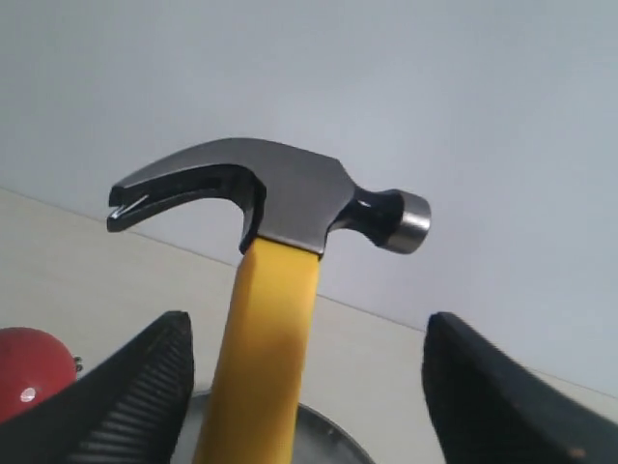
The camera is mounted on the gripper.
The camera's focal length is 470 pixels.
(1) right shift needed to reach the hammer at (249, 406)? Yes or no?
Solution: no
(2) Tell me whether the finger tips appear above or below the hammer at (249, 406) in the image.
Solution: above
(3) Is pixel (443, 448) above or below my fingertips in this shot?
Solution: below
